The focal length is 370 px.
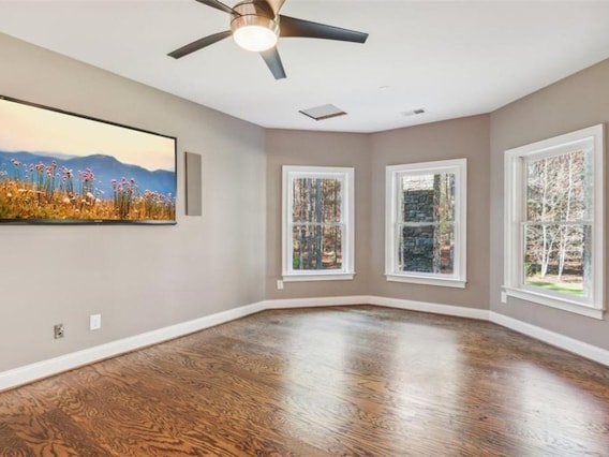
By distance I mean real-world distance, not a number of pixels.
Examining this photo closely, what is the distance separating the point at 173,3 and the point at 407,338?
3.52 meters

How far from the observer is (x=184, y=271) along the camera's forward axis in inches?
160

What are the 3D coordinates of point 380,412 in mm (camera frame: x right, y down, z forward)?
(475, 1155, 2319)

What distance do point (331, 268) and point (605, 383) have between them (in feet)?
11.1

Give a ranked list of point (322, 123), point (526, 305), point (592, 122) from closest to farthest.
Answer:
point (592, 122) < point (526, 305) < point (322, 123)

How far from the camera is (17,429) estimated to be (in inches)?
86.0

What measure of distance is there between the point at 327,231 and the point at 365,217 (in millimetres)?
599

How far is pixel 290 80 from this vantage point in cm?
352

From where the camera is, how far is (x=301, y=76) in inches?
134

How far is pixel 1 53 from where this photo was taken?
267 centimetres

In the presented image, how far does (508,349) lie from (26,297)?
415 cm

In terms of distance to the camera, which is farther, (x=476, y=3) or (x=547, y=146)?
(x=547, y=146)

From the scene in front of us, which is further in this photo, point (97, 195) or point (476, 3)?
point (97, 195)

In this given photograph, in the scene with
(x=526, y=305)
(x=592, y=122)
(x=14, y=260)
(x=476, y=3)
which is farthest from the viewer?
(x=526, y=305)

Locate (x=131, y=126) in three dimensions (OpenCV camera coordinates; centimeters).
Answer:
(-163, -96, 350)

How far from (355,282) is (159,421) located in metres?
3.69

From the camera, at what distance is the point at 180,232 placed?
402 centimetres

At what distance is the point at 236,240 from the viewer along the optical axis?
474cm

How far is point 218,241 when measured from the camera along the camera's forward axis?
14.7ft

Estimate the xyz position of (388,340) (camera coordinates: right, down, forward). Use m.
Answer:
(0.86, 1.15, 3.78)

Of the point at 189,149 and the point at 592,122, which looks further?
the point at 189,149

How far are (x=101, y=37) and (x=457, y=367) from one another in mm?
3771

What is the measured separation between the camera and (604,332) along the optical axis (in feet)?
10.2
